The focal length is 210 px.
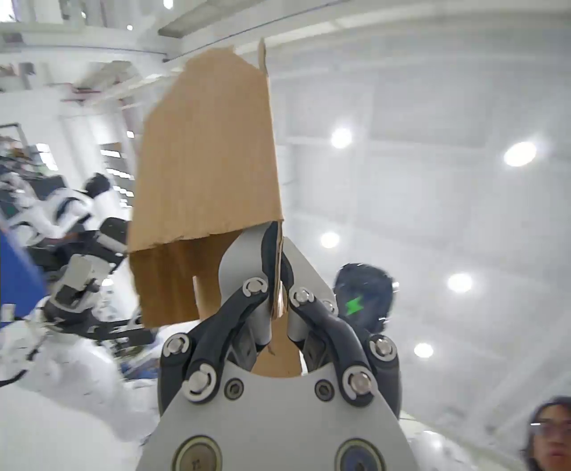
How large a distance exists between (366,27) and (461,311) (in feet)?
19.443

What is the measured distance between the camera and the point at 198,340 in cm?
7.5

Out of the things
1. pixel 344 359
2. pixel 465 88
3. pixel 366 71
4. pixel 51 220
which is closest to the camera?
pixel 344 359

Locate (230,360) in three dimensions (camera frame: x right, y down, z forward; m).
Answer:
(-0.016, 0.041, 0.073)

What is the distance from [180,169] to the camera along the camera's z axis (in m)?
0.115

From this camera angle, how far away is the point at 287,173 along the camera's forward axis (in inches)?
218.06

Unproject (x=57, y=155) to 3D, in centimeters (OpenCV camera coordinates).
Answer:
(-691.5, -267.3, 618.4)

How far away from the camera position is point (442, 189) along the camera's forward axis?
3.904 metres

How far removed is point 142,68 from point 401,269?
8133 millimetres

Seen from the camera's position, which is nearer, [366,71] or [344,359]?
[344,359]

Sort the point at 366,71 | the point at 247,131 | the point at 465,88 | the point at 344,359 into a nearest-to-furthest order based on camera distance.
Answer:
the point at 344,359
the point at 247,131
the point at 465,88
the point at 366,71

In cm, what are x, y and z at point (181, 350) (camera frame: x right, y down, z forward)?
(-3.2, 3.7, 7.0)

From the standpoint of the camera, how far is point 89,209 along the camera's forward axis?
1802mm

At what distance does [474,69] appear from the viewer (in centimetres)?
305.8

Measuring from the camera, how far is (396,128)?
3998 millimetres

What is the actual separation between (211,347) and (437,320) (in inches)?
236.63

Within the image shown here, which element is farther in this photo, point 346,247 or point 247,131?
point 346,247

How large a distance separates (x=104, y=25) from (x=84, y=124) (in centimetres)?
309.9

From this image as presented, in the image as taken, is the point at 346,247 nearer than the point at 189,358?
No

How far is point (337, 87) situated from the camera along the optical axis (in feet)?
14.345

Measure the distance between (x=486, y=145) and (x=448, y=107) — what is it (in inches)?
35.67

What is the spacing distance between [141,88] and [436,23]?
25.661 ft

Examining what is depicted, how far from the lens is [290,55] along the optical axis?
4.604m
